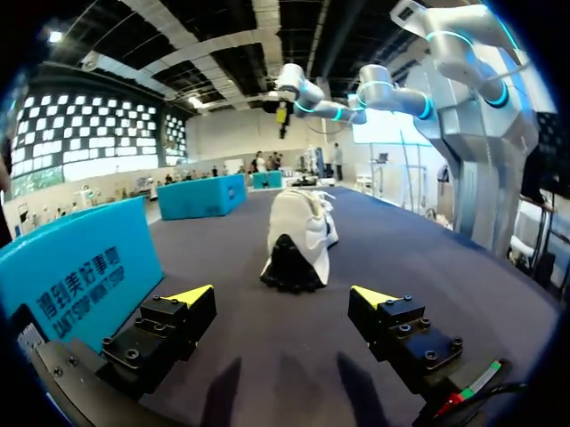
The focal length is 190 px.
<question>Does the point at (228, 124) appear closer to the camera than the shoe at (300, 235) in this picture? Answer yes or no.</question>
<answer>no</answer>
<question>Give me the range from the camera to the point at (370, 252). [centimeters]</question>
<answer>Close to 31.0 centimeters.</answer>
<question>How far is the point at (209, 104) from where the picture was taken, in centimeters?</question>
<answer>I'd estimate 618.1 centimeters.</answer>
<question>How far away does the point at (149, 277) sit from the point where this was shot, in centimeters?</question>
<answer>Maybe 22.1 centimeters.</answer>
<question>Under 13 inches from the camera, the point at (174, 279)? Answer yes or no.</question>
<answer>yes</answer>
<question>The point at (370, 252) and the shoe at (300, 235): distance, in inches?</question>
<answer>Close to 6.9 inches.</answer>
